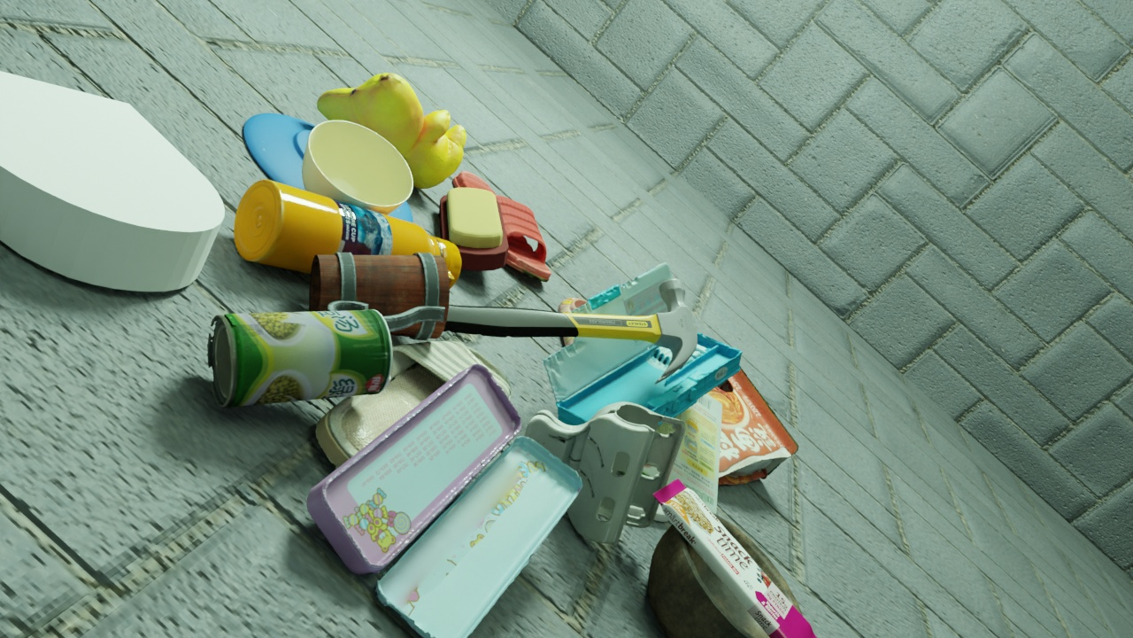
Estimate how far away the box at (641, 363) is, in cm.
93.6
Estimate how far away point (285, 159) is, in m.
0.96
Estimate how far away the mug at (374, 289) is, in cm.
72.3
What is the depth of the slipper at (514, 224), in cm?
119.5
